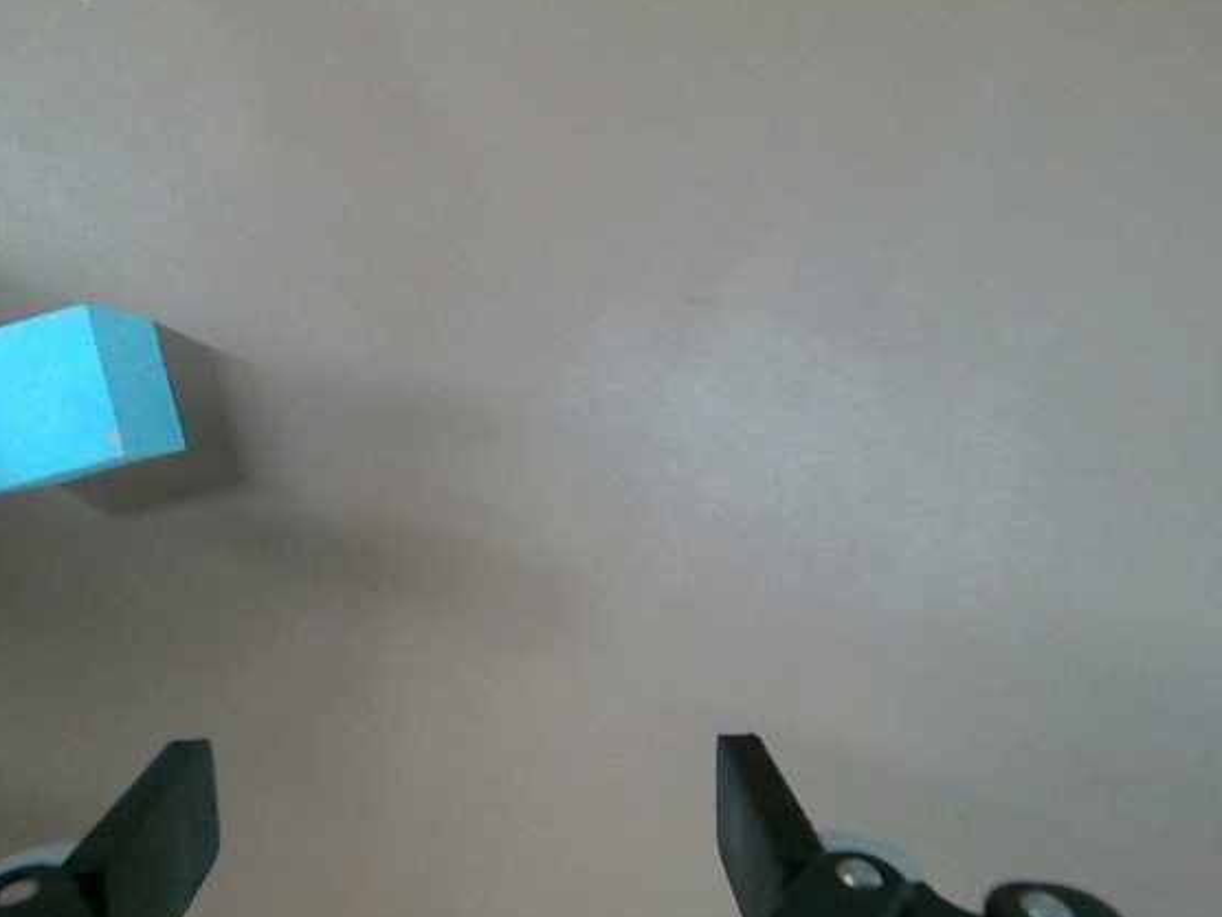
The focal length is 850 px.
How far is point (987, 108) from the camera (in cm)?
37.0
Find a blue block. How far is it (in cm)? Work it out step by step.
Location: (58, 399)
Endpoints: (36, 317), (78, 476)
Span in pixels = √((78 − 36)² + (476 − 317)²) = 164 px
True span ≈ 6.1 cm
Depth = focal length × true span / span in pixels = 850 × 6.1 / 164 = 31.6 cm
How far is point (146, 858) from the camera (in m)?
0.120
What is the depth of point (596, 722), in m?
0.377
